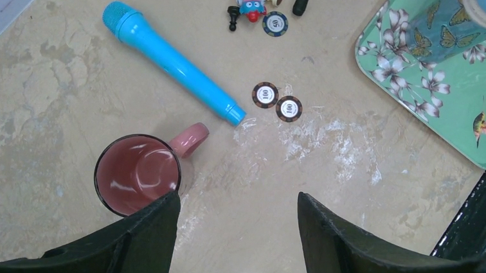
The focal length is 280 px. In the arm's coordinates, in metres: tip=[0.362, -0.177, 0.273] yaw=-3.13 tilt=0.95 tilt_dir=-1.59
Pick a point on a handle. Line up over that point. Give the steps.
Handle: pixel (189, 140)
Going straight down, the gripper lands at: (237, 187)
Offset right in the image ≈ -0.052 m
Offset up in the image ≈ 0.053 m
Image right, in the arm's axes = (cos(yaw), sin(yaw)) = (cos(-3.13), sin(-3.13)) = (-1.000, -0.012)
Image up, in the arm's axes = (-sin(yaw), cos(yaw)) = (0.012, -1.000)
Move = offset right * image right + offset up * image up = -0.052 * (-1.000, -0.012) + 0.053 * (0.012, -1.000) = (0.053, -0.052) m
Target = tip + move = (0.362, -0.177) + (0.053, -0.052) = (0.415, -0.229) m
Length of the move = sqrt(0.053^2 + (-0.052)^2) = 0.074 m
Lined up already (within 0.02 m)? 0.074 >= 0.02, so no
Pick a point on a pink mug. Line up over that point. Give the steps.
Pink mug: pixel (123, 188)
Going straight down, the gripper lands at: (237, 187)
Offset right in the image ≈ -0.120 m
Offset up in the image ≈ 0.000 m
Image right, in the arm's axes = (cos(yaw), sin(yaw)) = (cos(-3.13), sin(-3.13)) = (-1.000, -0.012)
Image up, in the arm's axes = (-sin(yaw), cos(yaw)) = (0.012, -1.000)
Move = offset right * image right + offset up * image up = -0.120 * (-1.000, -0.012) + 0.000 * (0.012, -1.000) = (0.120, 0.001) m
Target = tip + move = (0.362, -0.177) + (0.120, 0.001) = (0.482, -0.176) m
Length of the move = sqrt(0.120^2 + 0.001^2) = 0.120 m
Lined up already (within 0.02 m)? 0.120 >= 0.02, so no
